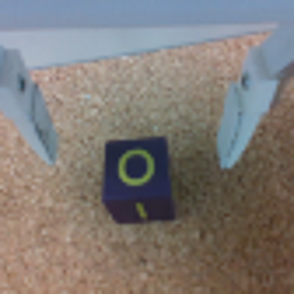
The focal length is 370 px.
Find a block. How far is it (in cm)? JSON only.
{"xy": [138, 183], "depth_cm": 18.5}
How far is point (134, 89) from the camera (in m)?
0.26
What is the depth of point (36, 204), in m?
0.23
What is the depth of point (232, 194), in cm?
21.2
